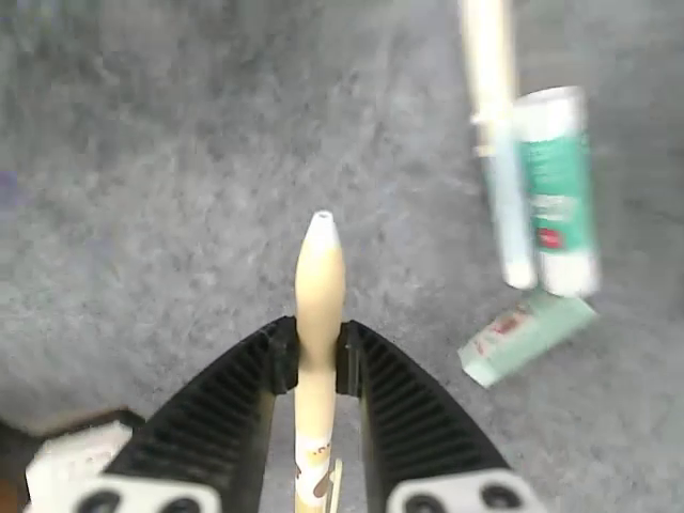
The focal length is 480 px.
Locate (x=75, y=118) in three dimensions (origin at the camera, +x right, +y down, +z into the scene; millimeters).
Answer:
(-109, -55, 191)

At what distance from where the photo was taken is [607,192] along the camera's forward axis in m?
0.201

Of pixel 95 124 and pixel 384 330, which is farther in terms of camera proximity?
pixel 384 330

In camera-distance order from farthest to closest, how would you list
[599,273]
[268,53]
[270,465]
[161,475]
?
[270,465]
[599,273]
[268,53]
[161,475]

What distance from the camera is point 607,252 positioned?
214 mm

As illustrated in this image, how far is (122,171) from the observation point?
200mm

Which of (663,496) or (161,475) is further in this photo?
(663,496)

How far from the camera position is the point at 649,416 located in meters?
0.255

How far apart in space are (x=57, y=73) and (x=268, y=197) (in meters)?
0.091

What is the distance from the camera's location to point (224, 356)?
11.2 cm

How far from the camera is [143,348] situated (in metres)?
0.241

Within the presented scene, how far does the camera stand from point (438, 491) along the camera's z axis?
3.00 inches

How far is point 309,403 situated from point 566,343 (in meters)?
0.153

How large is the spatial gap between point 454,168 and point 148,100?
124 millimetres

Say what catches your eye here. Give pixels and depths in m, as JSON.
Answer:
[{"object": "cream pen", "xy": [320, 277], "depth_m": 0.118}, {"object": "white pen", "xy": [495, 128], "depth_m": 0.182}, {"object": "tabletop", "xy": [160, 160], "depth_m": 0.198}, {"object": "green-and-white tube", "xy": [556, 183], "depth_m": 0.184}]

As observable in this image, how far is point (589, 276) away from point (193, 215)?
0.171 m

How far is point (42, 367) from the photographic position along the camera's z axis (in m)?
0.247

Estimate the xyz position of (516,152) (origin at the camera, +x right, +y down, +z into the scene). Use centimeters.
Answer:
(6.3, -4.0, 18.4)
